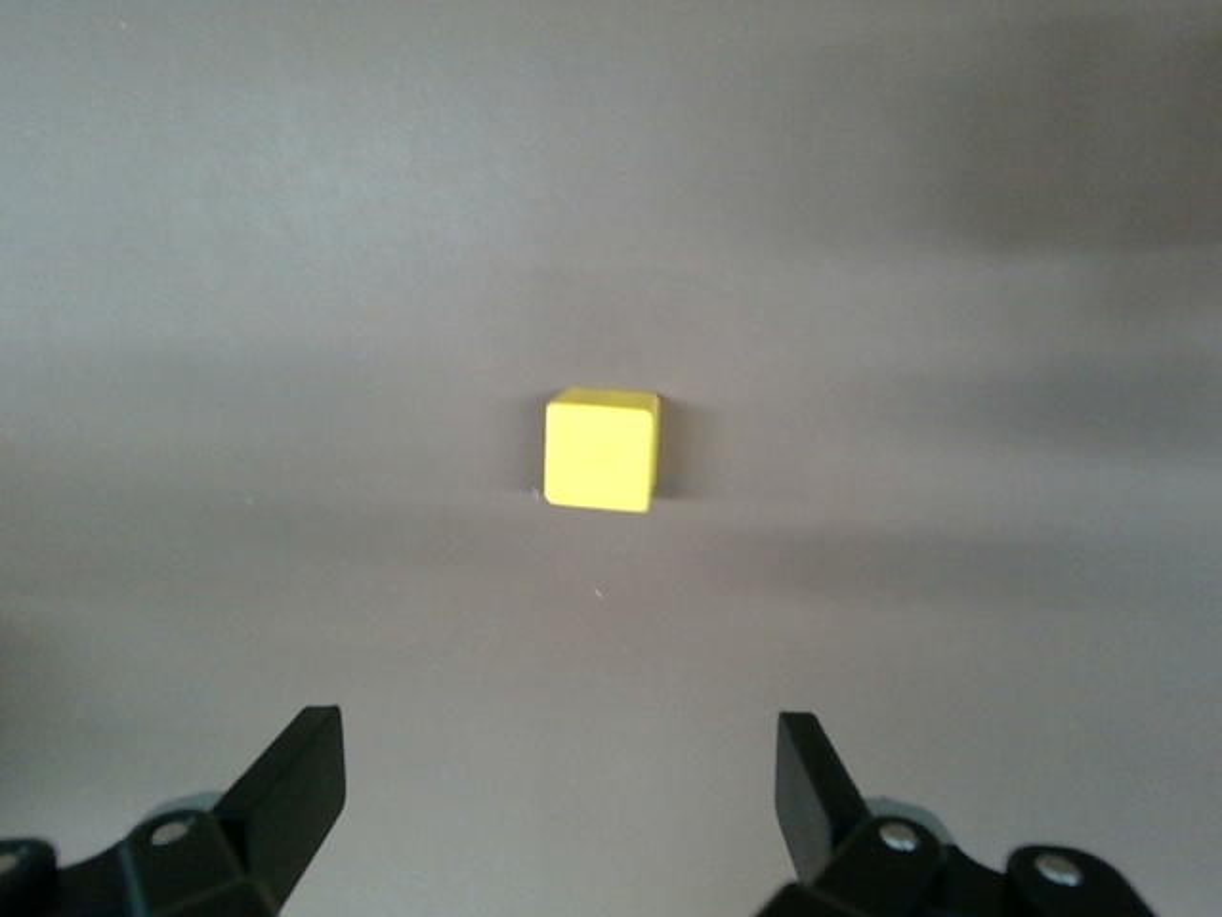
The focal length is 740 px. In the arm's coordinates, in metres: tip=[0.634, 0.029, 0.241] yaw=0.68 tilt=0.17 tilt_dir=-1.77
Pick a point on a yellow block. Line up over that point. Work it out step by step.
Yellow block: pixel (600, 453)
Where the gripper would land: (643, 496)
Gap right in the image ≈ -0.019 m
Gap up in the image ≈ 0.021 m
Image right, in the arm's axes = (cos(yaw), sin(yaw)) = (cos(0.68), sin(0.68)) = (0.778, 0.629)
Image up, in the arm's axes = (-sin(yaw), cos(yaw)) = (-0.629, 0.778)
Move = gap right · image right + gap up · image up = -0.019 · (0.778, 0.629) + 0.021 · (-0.629, 0.778) = (-0.028, 0.004) m
Goal = tip + move = (0.634, 0.029) + (-0.028, 0.004) = (0.606, 0.033) m
Length of the move = √((-0.028)² + 0.004²) = 0.028 m
Lined up to begin with (within 0.02 m)? 0.028 ≥ 0.02, so no
